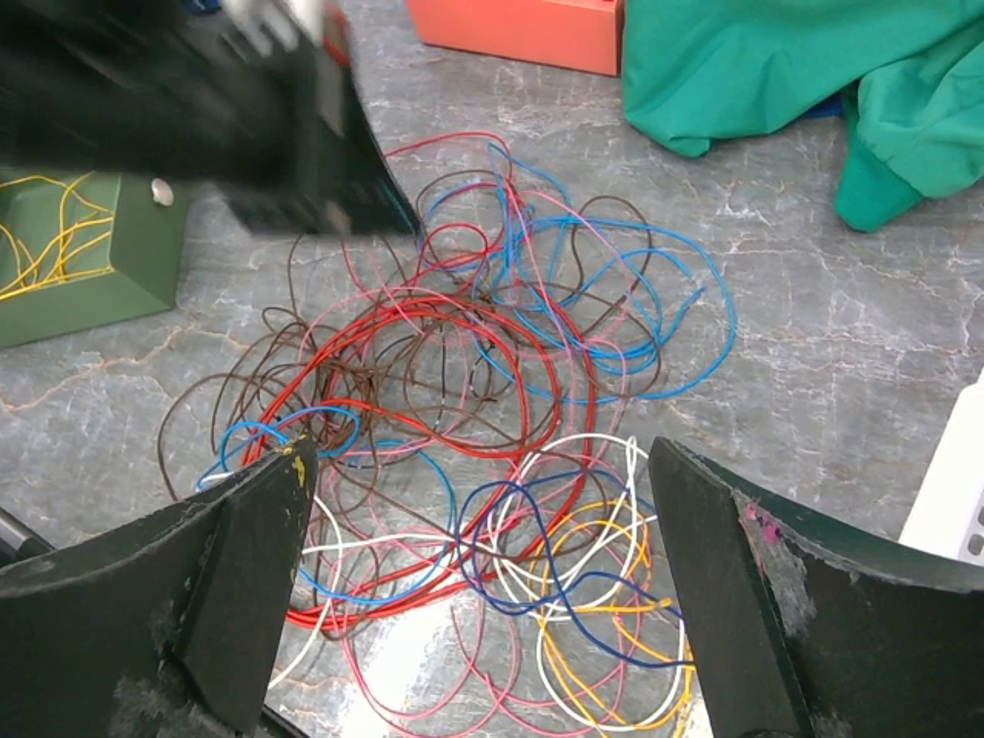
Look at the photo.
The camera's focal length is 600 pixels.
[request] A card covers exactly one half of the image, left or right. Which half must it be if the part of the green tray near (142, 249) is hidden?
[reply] Left
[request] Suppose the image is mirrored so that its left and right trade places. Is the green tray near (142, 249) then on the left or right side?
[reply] Right
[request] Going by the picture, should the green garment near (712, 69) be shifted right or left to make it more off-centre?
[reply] Right
